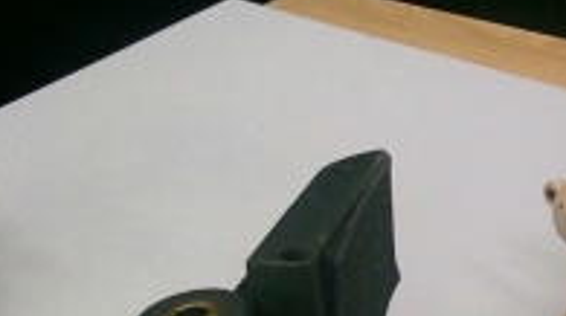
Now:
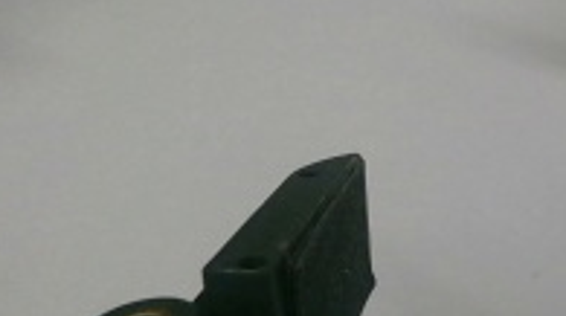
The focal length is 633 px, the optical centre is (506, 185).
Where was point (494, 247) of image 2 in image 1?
out of view
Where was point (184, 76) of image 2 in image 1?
out of view
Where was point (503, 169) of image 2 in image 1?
out of view
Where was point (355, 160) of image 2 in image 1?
on the gripper
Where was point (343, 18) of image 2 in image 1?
out of view
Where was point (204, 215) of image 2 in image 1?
out of view
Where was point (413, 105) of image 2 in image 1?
out of view
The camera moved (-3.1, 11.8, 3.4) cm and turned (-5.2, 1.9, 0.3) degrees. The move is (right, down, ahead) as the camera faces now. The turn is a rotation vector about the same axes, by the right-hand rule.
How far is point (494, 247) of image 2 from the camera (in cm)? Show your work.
Same point in image 1: out of view, so can't triangulate
Estimated depth ≈ 17.6 cm
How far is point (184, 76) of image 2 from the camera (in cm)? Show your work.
Same point in image 1: out of view, so can't triangulate
Estimated depth ≈ 24.8 cm
